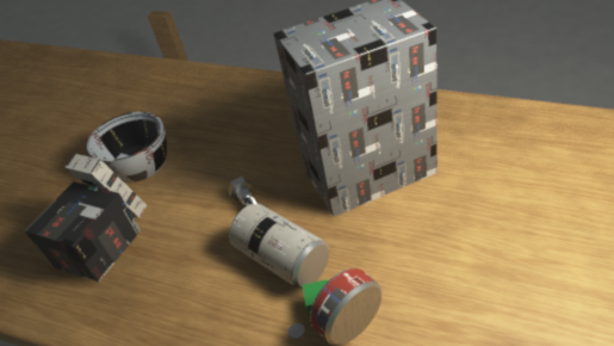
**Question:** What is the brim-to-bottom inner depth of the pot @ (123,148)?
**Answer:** 55 mm.

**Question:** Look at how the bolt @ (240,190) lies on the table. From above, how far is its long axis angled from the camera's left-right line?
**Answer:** 65°.

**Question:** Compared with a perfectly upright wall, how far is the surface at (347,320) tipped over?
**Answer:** 0°.

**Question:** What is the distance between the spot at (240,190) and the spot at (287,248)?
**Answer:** 175 mm.

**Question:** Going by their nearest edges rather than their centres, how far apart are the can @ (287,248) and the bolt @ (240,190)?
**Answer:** 15 mm.

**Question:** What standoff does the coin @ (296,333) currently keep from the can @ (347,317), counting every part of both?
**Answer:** 26 mm.

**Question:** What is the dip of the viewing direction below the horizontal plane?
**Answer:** 43°.

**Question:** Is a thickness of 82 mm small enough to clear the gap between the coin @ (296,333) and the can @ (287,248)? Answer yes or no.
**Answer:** No.

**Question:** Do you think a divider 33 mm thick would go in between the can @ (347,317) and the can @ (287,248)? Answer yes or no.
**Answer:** Yes.

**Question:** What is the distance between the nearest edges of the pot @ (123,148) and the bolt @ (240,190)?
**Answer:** 137 mm.

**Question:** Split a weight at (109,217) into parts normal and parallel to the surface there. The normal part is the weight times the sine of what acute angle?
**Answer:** 0°.

